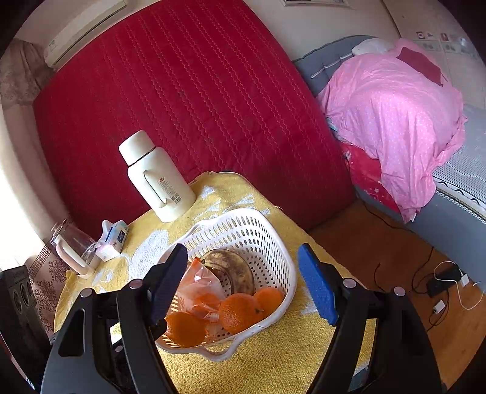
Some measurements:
- the cream thermos located at (158,179) ↔ the spot at (280,65) distance: 0.992 m
- which nearer the browned banana located at (234,267) or the spot at (236,187): the browned banana located at (234,267)
- the spot at (377,77) z-depth: 0.652 m
- lens-to-cream thermos located at (158,179) distance: 0.418 m
